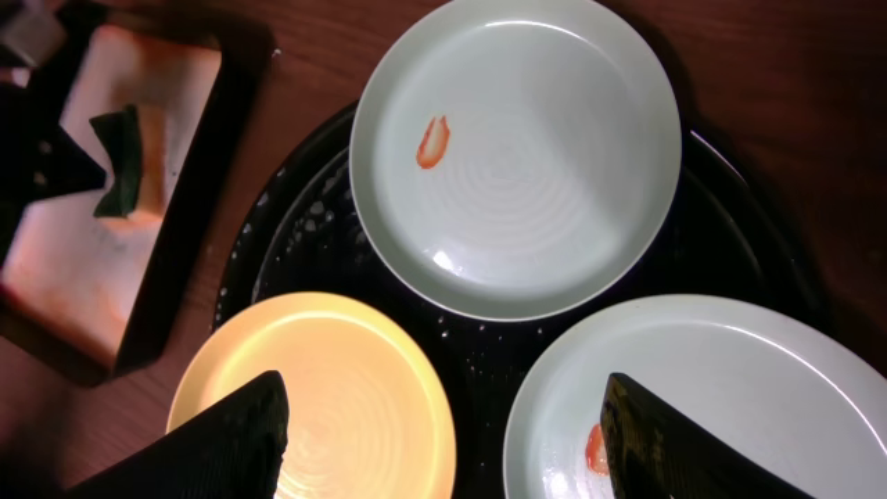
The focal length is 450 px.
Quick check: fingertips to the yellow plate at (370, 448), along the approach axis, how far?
13.0 centimetres
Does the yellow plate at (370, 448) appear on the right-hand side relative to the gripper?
no
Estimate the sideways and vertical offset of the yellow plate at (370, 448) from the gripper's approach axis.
4.4 centimetres to the left, 15.9 centimetres down
